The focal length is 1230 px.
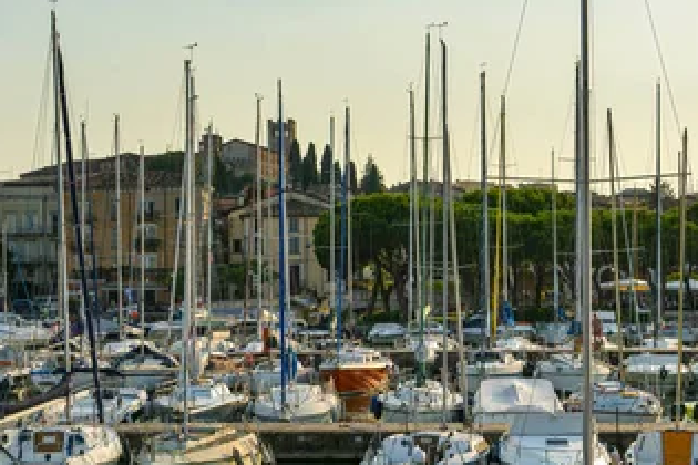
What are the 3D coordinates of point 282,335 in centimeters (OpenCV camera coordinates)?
(-193, 300, 3556)

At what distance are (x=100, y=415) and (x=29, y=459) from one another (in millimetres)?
2971

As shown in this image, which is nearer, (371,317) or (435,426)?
(435,426)

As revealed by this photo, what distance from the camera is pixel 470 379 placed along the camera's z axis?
142 ft

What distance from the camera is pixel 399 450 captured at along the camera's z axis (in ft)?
85.3

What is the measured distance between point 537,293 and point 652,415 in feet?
142

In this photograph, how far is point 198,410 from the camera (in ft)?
117

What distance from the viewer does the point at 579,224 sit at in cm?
1515

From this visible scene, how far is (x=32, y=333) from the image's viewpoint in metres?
58.3

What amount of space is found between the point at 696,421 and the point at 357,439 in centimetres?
874

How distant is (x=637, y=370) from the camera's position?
44333 mm

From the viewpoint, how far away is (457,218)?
7267 cm

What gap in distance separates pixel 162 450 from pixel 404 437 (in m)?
5.20

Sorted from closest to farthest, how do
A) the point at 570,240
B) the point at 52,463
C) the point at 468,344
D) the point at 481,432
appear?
the point at 52,463 < the point at 481,432 < the point at 468,344 < the point at 570,240

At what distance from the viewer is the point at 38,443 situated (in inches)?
1012

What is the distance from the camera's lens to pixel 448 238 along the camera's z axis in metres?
34.2

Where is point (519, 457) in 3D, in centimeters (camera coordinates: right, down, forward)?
(357, 471, 2547)

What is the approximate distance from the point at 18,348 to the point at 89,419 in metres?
18.6

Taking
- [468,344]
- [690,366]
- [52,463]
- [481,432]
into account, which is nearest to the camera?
[52,463]

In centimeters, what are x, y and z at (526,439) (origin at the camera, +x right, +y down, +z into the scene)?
(381, 445, 2614)

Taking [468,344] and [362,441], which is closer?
[362,441]

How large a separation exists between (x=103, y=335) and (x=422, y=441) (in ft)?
126
